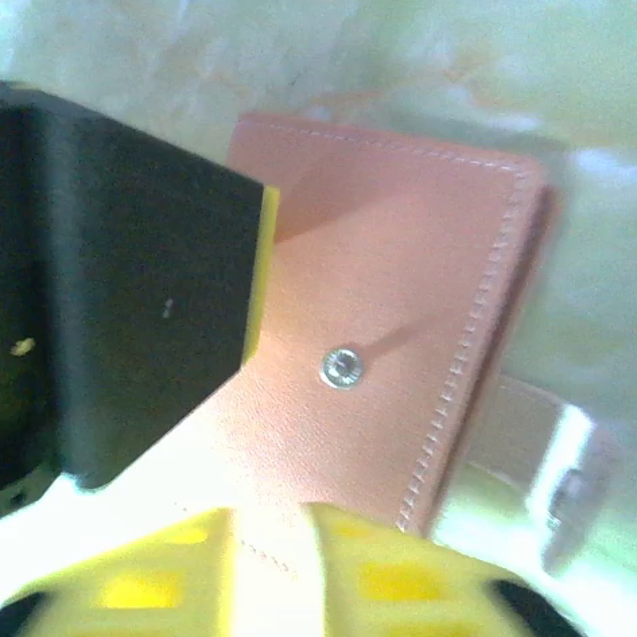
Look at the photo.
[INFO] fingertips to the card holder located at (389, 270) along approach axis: 4.6 cm.
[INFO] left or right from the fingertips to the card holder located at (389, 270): Right.
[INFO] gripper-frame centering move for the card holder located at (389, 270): Right by 2.8 cm, up by 3.3 cm.
